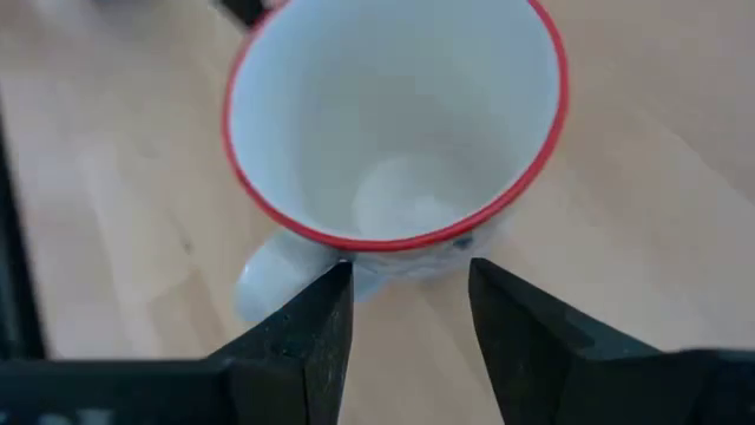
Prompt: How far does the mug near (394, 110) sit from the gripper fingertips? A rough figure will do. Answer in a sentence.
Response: Measured from the fingertips, the mug near (394, 110) is 7cm away.

